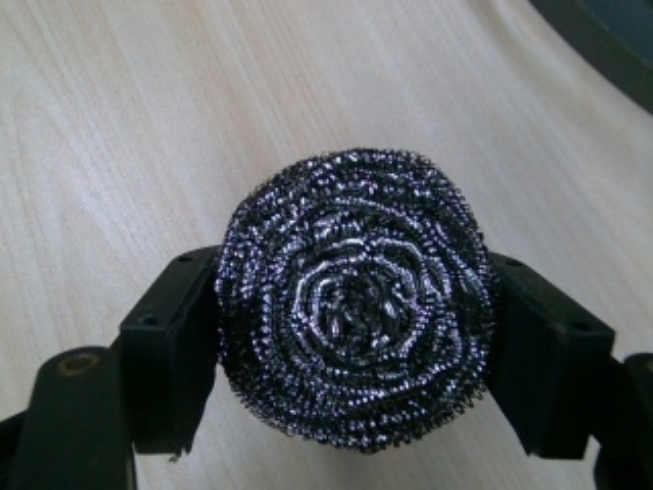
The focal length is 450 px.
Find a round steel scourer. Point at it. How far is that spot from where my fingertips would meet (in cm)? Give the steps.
Where the fingertips would meet: at (334, 270), depth ≈ 11.2 cm
Round steel scourer: at (356, 278), depth ≈ 6.9 cm
Ahead = object depth − fingertip depth = 6.9 − 11.2 = -4.3 cm
Right of the fingertips ≈ 0.0 cm
Down from the fingertips ≈ -0.1 cm
Total distance = √(ahead² + right² + down²) = √((-4.3)² + 0.0² + (-0.1)²) = 4.3 cm
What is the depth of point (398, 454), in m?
0.13
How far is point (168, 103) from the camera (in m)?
0.15
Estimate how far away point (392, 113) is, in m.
0.14
